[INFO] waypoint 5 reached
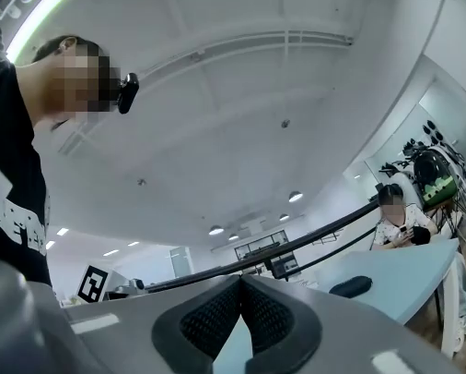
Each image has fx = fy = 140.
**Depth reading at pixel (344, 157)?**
approx. 3.15 m

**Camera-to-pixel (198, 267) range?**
approx. 5.56 m

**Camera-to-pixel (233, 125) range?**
approx. 3.04 m

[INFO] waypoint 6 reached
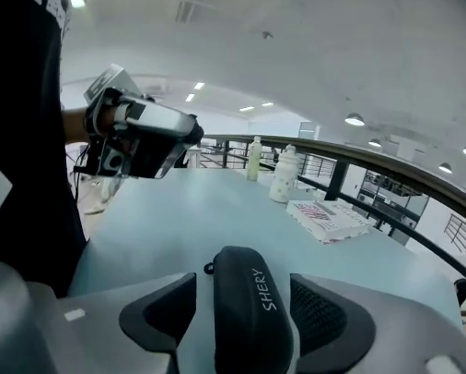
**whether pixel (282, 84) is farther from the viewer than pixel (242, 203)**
yes

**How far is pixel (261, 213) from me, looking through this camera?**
approx. 0.40 m

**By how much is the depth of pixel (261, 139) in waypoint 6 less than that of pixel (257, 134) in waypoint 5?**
2.34 m

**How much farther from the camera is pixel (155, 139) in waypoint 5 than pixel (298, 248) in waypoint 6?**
2.40 m

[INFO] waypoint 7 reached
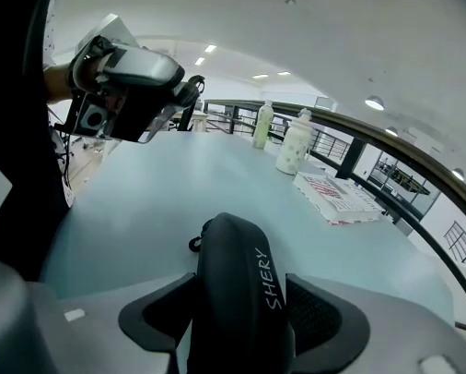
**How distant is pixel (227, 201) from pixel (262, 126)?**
approx. 0.49 m

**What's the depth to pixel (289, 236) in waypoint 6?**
approx. 0.29 m

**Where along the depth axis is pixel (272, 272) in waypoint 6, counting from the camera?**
approx. 0.20 m

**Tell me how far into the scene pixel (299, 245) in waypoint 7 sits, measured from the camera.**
approx. 0.19 m

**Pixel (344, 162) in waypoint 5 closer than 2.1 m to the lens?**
no

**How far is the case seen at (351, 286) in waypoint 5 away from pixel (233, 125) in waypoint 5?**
approx. 3.25 m

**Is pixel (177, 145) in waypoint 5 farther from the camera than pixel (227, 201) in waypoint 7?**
yes

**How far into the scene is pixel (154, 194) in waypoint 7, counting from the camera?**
approx. 0.25 m

